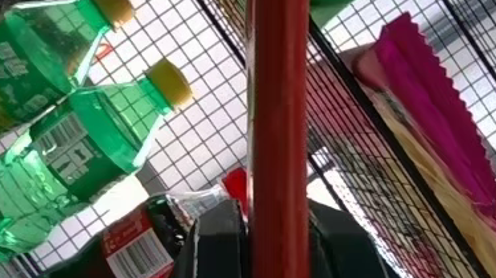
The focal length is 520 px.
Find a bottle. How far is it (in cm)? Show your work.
Location: (90, 142)
Endpoints: (41, 118), (100, 195)
Size in pixels = √((100 - 41)² + (195 - 118)²) = 97 px
Physical size ≈ 5.6 cm
Distance = focal length · physical size / size in pixels = 520 · 5.6 / 97 = 30.0 cm
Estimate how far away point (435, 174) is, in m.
0.164
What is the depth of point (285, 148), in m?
0.065
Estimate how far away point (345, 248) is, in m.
0.078
